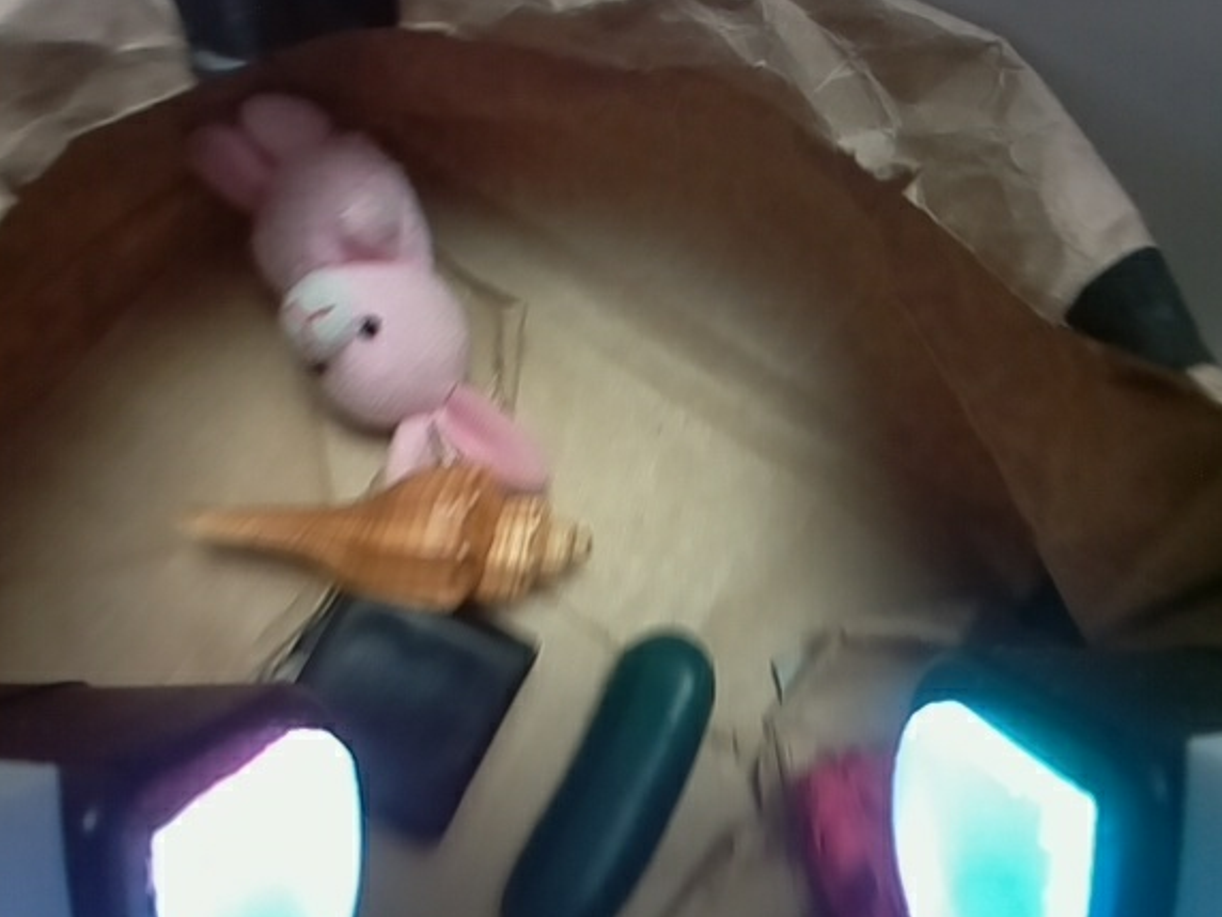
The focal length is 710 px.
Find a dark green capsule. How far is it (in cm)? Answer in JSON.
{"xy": [607, 789], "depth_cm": 15.1}
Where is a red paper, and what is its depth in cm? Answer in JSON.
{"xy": [834, 845], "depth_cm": 14.0}
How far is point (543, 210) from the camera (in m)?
0.198
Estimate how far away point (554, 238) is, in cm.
20.0
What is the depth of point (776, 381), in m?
0.196
